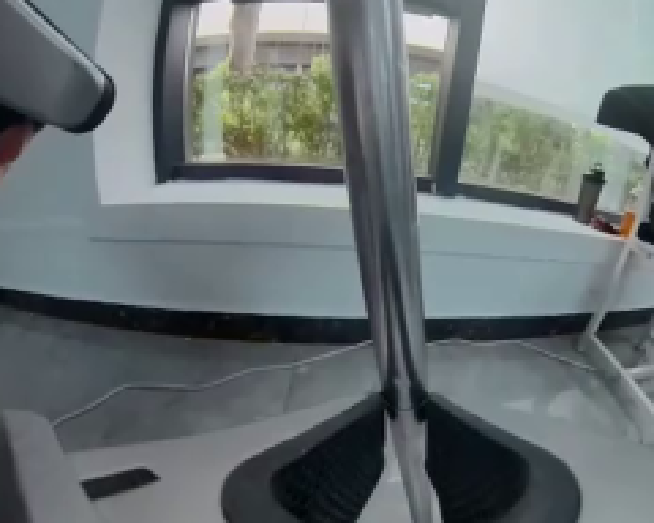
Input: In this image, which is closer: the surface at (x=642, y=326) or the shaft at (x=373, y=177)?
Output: The shaft at (x=373, y=177)
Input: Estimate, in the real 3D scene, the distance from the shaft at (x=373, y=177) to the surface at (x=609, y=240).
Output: 0.934 m
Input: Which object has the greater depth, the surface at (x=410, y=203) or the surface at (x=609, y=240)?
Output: The surface at (x=609, y=240)
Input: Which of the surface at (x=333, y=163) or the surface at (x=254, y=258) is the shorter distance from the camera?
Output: The surface at (x=254, y=258)
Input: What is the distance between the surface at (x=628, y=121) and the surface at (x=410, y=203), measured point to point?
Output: 0.816 m
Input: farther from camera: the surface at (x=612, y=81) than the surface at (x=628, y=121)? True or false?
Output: True
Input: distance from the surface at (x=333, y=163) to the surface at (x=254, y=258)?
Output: 0.437 m
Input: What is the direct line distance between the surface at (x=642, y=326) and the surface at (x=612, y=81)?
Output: 1.095 m
